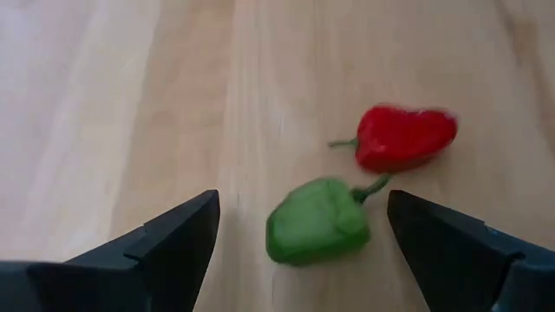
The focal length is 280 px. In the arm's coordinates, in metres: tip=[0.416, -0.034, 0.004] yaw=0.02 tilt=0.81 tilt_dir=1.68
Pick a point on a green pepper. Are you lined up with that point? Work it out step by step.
Green pepper: at (316, 220)
Going straight down, the gripper lands at: (305, 208)
Error right in the image ~ 0.003 m
Error up in the image ~ -0.008 m
Image right, in the arm's axes = (cos(yaw), sin(yaw)) = (cos(0.02), sin(0.02)) = (1.000, 0.020)
Image up, in the arm's axes = (-sin(yaw), cos(yaw)) = (-0.020, 1.000)
Move = error right * image right + error up * image up = 0.003 * (1.000, 0.020) + (-0.008) * (-0.020, 1.000) = (0.003, -0.008) m
New position = tip + move = (0.416, -0.034) + (0.003, -0.008) = (0.419, -0.042) m
Distance to move = sqrt(0.003**2 + (-0.008)**2) = 0.009 m
Lined up (within 0.02 m)? 0.009 < 0.02, so yes
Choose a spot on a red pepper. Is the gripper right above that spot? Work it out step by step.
Red pepper: at (403, 137)
Going straight down, the gripper lands at: (305, 208)
Error right in the image ~ 0.036 m
Error up in the image ~ 0.021 m
Image right, in the arm's axes = (cos(yaw), sin(yaw)) = (cos(0.02), sin(0.02)) = (1.000, 0.020)
Image up, in the arm's axes = (-sin(yaw), cos(yaw)) = (-0.020, 1.000)
Move = error right * image right + error up * image up = 0.036 * (1.000, 0.020) + 0.021 * (-0.020, 1.000) = (0.036, 0.022) m
New position = tip + move = (0.416, -0.034) + (0.036, 0.022) = (0.452, -0.012) m
Distance to move = sqrt(0.036**2 + 0.022**2) = 0.042 m
Lined up (within 0.02 m)? 0.042 >= 0.02, so no
